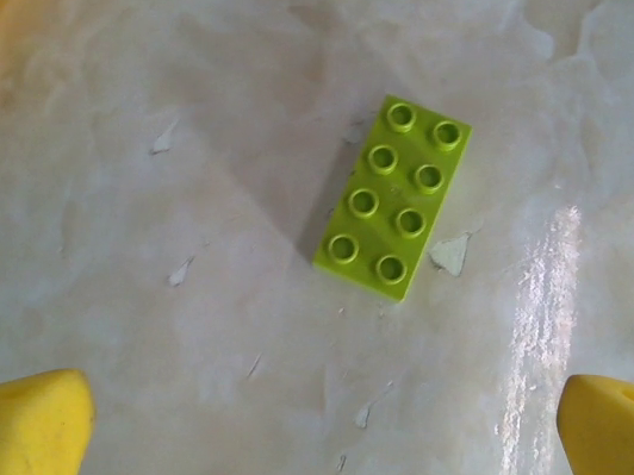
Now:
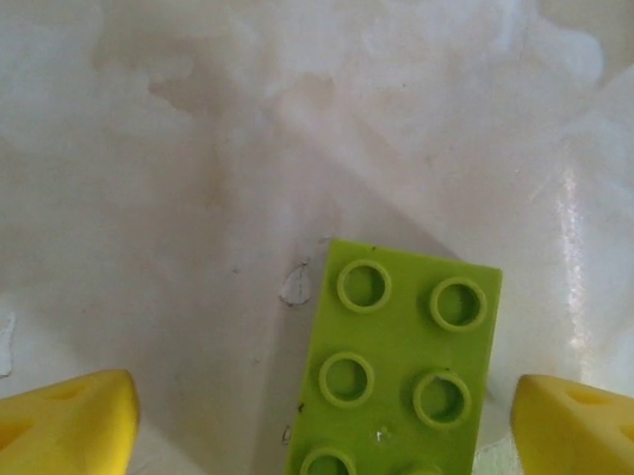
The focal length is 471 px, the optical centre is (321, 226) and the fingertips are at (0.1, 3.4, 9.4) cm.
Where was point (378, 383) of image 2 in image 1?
[399, 163]
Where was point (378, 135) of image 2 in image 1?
[418, 62]
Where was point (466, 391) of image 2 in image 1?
[443, 176]
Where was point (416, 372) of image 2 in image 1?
[419, 162]
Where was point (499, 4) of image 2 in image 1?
[503, 7]
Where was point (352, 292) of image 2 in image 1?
[394, 118]
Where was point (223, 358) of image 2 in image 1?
[302, 165]
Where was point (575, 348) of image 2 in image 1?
[503, 197]
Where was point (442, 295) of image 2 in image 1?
[440, 128]
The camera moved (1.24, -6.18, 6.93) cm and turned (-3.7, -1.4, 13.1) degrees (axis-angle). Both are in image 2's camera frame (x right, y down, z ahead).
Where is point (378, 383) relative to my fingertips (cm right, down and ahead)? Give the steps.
Match in image 1: (399, 163)
Lens distortion: small
Corrected for the turn = (399, 163) rotated by (3.7, 1.4, -13.1) degrees = (392, 114)
Parallax in y = 114 - 383 = -269 px
Pixels from centre = 114 - 226 = -112 px
Depth = (focal length × move down - pixels from centre × move ahead) / parallax = (471 × (-6.18) - (-112) × 6.93) / (-269) = (-2910.78 - (-776.16)) / (-269) = -2134.62 / (-269) = 7.9 cm
Right of the camera = (x - centre x) × depth / focal length = (378 - 321) × 7.9 / 471 = 1.0 cm
Down from the camera = (y - centre y) × depth / focal length = (383 - 226) × 7.9 / 471 = 2.6 cm
Offset = (right, down, depth) - fingertips = (1.0, 2.6, 7.9) - (0.1, 3.4, 9.4) = (0.9, -0.8, -1.5) cm
If I closed now, would that point be between the fingertips? maybe
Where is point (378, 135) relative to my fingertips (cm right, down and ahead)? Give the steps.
Match in image 1: (418, 62)
Lens distortion: small
Corrected for the turn = (418, 62) rotated by (3.7, 1.4, -13.1) degrees = (388, 7)
Parallax in y = 7 - 135 = -128 px
Pixels from centre = 7 - 226 = -219 px
Depth = (focal length × move down - pixels from centre × move ahead) / parallax = (471 × (-6.18) - (-219) × 6.93) / (-128) = (-2910.78 - (-1517.67)) / (-128) = -1393.11 / (-128) = 10.9 cm
Right of the camera = (x - centre x) × depth / focal length = (378 - 321) × 10.9 / 471 = 1.3 cm
Down from the camera = (y - centre y) × depth / focal length = (135 - 226) × 10.9 / 471 = -2.1 cm
Offset = (right, down, depth) - fingertips = (1.3, -2.1, 10.9) - (0.1, 3.4, 9.4) = (1.2, -5.5, 1.5) cm
If I closed now, would that point be between the fingertips? no
